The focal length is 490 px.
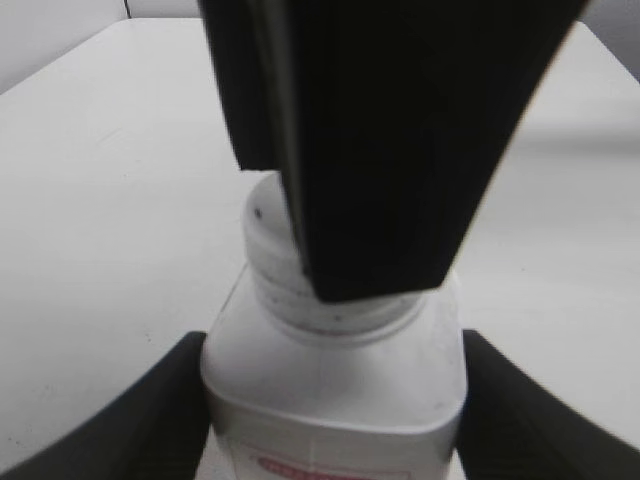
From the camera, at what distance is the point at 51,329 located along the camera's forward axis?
251 millimetres

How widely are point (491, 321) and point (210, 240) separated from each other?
17.0 cm

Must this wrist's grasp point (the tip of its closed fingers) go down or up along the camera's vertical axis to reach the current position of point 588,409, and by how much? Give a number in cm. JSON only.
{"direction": "down", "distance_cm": 4.6}

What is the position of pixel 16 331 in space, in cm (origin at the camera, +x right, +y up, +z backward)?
(-15.4, -5.3, -24.9)

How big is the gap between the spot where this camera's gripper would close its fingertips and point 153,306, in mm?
174

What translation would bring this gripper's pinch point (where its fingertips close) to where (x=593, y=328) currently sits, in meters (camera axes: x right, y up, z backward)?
(0.129, -0.017, -0.120)

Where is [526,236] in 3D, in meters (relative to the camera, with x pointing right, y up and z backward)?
(0.120, -0.006, -0.291)

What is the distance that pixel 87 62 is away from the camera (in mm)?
509

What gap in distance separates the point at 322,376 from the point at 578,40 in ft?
1.982

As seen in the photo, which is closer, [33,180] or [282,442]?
[282,442]

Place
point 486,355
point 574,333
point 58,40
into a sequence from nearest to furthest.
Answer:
point 486,355 → point 574,333 → point 58,40

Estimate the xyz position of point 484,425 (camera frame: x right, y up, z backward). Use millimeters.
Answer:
(31, -39, -96)

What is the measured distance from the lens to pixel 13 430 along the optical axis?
0.207m

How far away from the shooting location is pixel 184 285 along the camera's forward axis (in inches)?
10.98

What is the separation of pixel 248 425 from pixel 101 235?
244 mm

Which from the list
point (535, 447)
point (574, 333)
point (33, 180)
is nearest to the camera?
point (535, 447)

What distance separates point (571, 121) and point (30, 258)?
40.8 centimetres

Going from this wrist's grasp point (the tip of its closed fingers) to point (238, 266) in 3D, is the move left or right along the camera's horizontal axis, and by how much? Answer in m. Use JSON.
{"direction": "left", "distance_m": 0.052}

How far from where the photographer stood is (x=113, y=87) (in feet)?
1.532

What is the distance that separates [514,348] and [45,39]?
574mm

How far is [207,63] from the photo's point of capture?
519 millimetres

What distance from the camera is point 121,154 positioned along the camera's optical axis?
37.9cm

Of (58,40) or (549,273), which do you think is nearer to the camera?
(549,273)

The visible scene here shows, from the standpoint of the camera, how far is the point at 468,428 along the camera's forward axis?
0.341 ft

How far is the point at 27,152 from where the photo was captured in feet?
1.231

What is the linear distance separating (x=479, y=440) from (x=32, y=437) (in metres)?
0.191

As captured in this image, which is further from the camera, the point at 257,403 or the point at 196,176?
the point at 196,176
